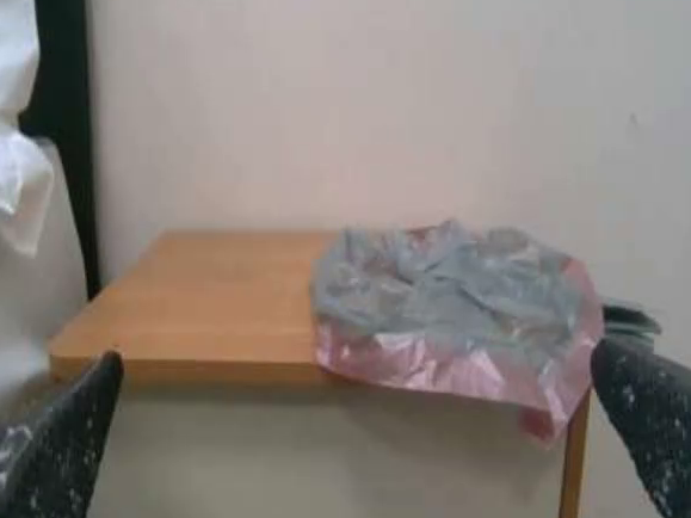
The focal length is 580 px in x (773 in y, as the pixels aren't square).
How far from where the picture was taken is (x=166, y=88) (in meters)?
0.694

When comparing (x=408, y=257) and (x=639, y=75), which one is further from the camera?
(x=639, y=75)

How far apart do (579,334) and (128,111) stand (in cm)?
54.0

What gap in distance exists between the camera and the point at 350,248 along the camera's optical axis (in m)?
0.541

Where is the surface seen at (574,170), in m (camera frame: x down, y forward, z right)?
(-0.080, 0.730, 0.276)

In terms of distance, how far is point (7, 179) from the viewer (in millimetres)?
472

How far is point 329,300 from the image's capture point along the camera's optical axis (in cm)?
42.4

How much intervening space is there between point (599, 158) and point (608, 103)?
0.159 ft

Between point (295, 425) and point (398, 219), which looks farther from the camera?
point (398, 219)

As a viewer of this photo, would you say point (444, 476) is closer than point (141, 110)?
Yes

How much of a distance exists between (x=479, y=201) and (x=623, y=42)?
209mm

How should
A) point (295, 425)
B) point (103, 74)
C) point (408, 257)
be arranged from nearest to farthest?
point (295, 425), point (408, 257), point (103, 74)

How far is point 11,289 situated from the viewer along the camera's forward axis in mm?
479

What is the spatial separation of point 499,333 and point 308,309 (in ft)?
0.519

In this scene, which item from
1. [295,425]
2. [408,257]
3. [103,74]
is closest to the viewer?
[295,425]

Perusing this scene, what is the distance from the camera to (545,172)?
72.9 centimetres

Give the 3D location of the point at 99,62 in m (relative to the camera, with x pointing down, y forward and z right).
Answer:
(-0.175, 0.686, -0.293)

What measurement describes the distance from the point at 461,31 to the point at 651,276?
33.5 centimetres

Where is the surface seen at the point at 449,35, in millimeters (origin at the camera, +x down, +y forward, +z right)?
(-193, 697, 119)

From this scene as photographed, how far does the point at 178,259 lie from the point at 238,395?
0.760 feet

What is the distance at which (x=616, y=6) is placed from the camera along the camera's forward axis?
2.292 feet

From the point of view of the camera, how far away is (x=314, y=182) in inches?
28.36

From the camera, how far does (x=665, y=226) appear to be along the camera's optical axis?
0.746m
